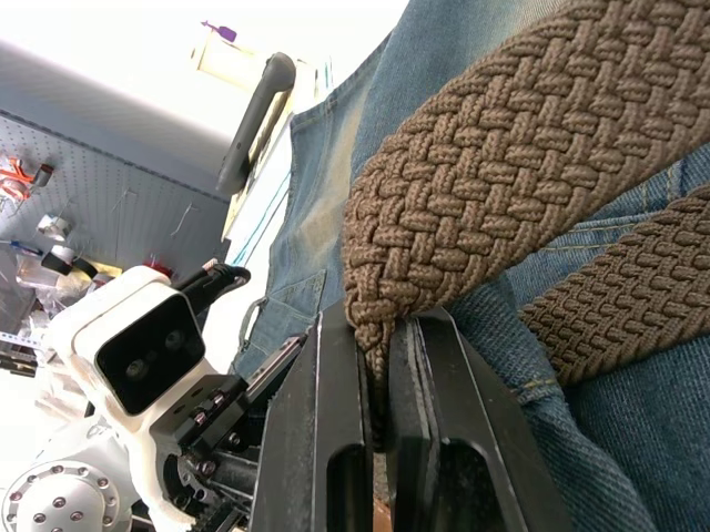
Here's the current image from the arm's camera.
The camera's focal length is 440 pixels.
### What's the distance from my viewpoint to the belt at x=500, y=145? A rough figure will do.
3 in

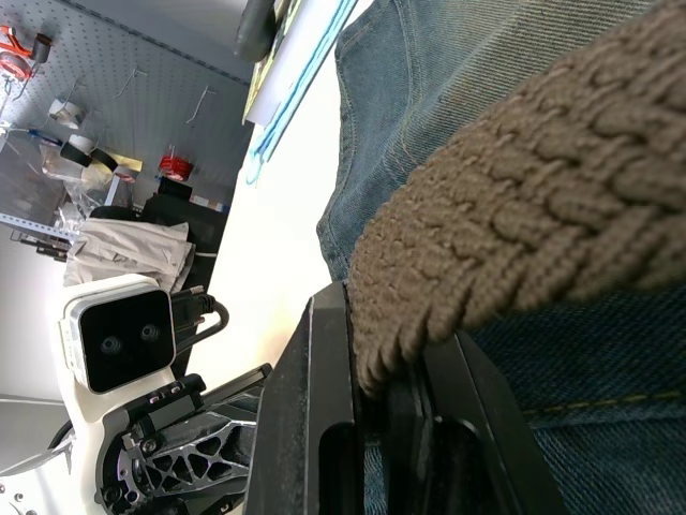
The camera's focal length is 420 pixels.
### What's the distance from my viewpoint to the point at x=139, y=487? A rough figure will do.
6 in

